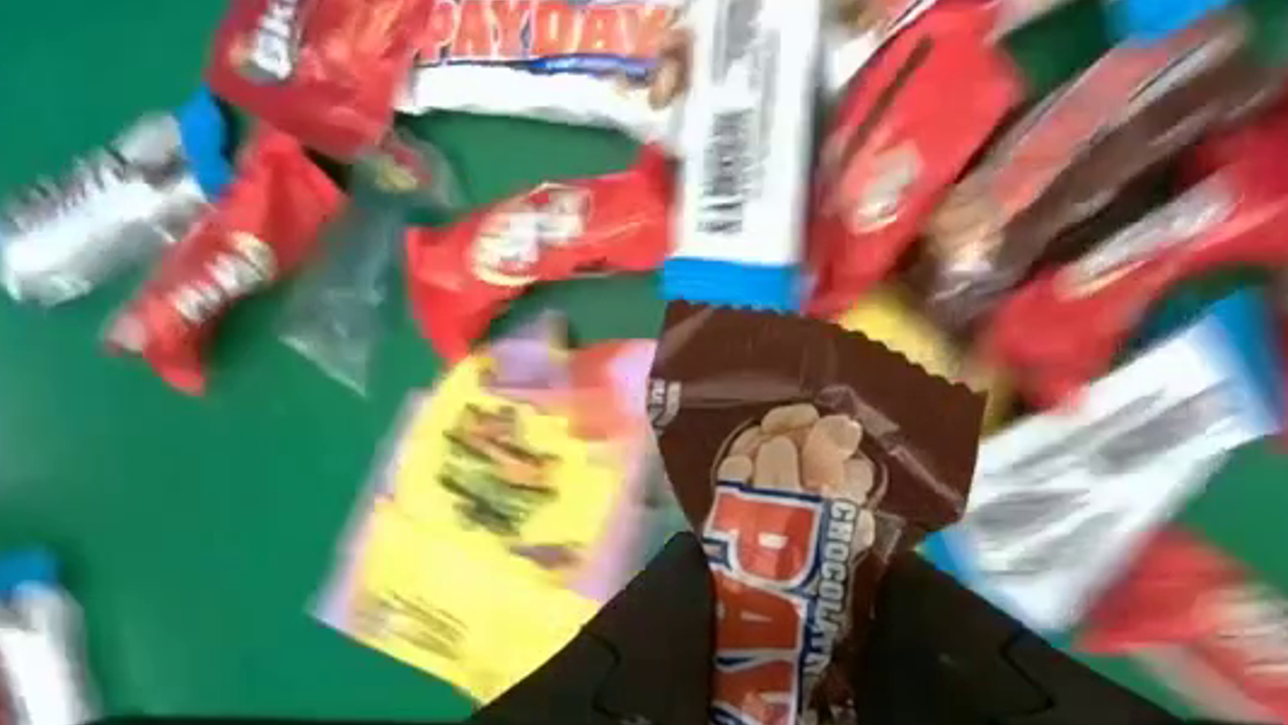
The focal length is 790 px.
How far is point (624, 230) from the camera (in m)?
0.20
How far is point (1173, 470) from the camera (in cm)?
18.0
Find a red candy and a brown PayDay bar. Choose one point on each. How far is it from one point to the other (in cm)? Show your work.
Red candy: at (247, 242), depth ≈ 21.7 cm
Brown PayDay bar: at (1165, 88), depth ≈ 16.5 cm
Difference in the image plane ≈ 22.4 cm
Depth difference = 21.7 - 16.5 = 5.2 cm
Distance = √(difference in the image plane² + depth difference²) = √(22.4² + 5.2²) = 23.0 cm
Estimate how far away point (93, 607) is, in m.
0.26
